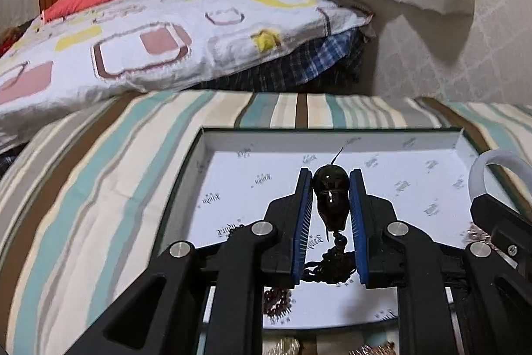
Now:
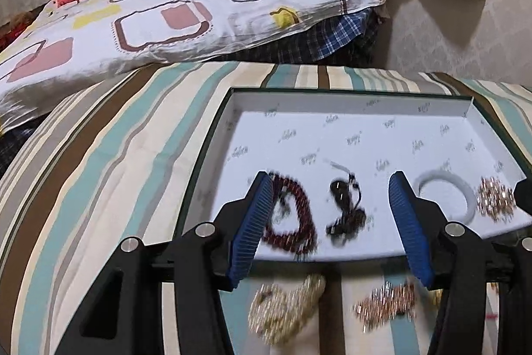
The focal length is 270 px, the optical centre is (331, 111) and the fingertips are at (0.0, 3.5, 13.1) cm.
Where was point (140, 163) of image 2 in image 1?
[112, 208]
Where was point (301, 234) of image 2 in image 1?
[272, 295]
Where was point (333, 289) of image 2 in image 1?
[308, 352]
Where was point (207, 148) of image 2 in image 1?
[175, 193]
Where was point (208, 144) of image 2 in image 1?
[177, 189]
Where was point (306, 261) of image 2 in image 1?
[277, 328]
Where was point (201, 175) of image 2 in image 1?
[169, 225]
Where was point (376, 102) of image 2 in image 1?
[357, 140]
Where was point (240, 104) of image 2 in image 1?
[212, 144]
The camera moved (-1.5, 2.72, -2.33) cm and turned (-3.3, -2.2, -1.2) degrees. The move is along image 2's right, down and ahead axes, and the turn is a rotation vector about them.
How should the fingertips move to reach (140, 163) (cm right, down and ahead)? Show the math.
Same point in image 1: (112, 208)
Lens distortion: too large to triangulate
Depth by eye ≈ 23.1 cm
Right of the camera ≈ -20.5 cm
Down from the camera ≈ 5.6 cm
From the fingertips = (right, down, depth) − fingertips = (-20.5, 5.6, 23.1) − (0.0, 3.5, 13.1) = (-20.5, 2.1, 10.0) cm
Is that point where the fingertips would close? no
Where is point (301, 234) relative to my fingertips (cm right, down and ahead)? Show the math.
Same point in image 1: (272, 295)
Lens distortion: too large to triangulate
Depth by eye ≈ 19.3 cm
Right of the camera ≈ -2.4 cm
Down from the camera ≈ 9.6 cm
From the fingertips = (right, down, depth) − fingertips = (-2.4, 9.6, 19.3) − (0.0, 3.5, 13.1) = (-2.4, 6.1, 6.2) cm
Is that point where the fingertips would close? no
